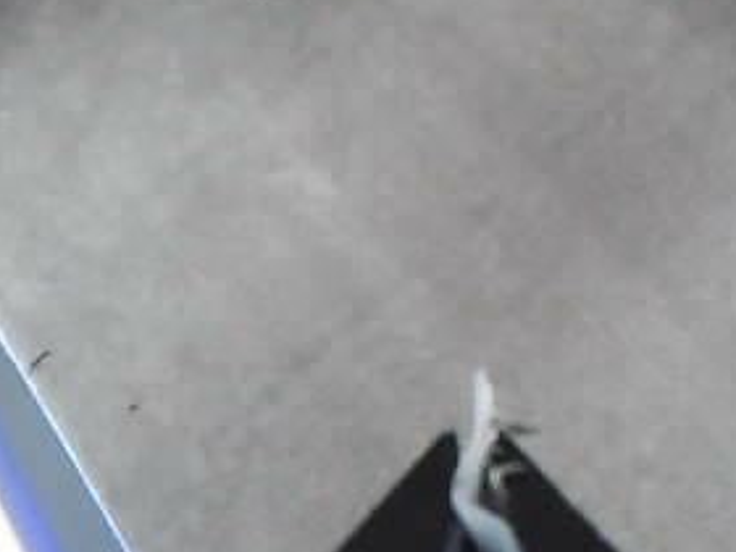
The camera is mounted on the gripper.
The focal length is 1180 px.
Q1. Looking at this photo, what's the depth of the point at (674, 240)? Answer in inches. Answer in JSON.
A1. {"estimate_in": 13.8}

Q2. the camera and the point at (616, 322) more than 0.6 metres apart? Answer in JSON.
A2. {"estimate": false}

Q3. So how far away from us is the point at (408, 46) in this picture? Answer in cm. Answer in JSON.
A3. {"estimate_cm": 41.5}

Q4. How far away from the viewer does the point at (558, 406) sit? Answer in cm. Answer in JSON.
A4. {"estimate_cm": 34.9}

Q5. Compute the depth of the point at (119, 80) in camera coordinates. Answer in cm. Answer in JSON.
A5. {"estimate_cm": 46.2}

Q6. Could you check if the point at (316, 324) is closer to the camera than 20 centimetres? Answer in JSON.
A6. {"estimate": false}

